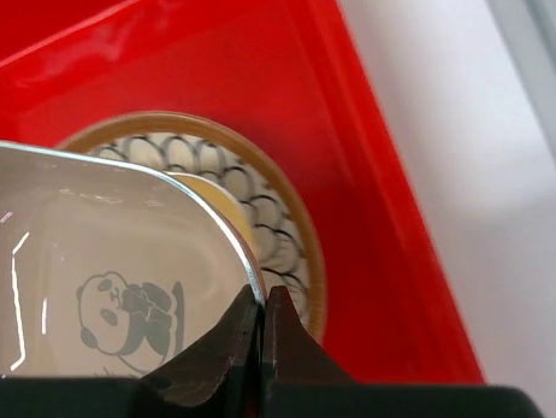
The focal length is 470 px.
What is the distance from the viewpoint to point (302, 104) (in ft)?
0.975

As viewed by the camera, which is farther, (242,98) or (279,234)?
(242,98)

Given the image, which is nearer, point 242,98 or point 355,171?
point 355,171

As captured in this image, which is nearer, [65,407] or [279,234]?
[65,407]

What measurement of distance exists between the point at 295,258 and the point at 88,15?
0.221m

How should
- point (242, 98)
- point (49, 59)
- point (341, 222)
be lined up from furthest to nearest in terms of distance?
point (49, 59), point (242, 98), point (341, 222)

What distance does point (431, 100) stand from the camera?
0.286m

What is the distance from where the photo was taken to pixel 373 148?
21.3 cm

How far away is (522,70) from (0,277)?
0.292 metres

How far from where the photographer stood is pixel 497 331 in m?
0.263

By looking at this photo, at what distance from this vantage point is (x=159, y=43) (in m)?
0.321

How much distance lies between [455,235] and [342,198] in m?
0.070

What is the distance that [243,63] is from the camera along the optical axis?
0.308 m

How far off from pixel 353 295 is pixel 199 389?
21.6cm

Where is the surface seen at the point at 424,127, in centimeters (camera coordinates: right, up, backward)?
(8.8, 4.9, -28.5)

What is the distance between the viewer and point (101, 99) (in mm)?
324

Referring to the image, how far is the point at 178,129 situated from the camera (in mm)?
276

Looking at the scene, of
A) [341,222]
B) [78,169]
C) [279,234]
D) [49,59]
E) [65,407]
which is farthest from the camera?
[49,59]

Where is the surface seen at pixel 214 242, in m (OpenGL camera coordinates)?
(-0.022, -0.012, -0.165)

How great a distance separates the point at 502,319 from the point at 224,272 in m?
0.181

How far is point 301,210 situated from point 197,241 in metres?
0.096

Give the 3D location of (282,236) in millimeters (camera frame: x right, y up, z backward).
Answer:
(2, -16, -263)

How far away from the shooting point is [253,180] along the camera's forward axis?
269 mm
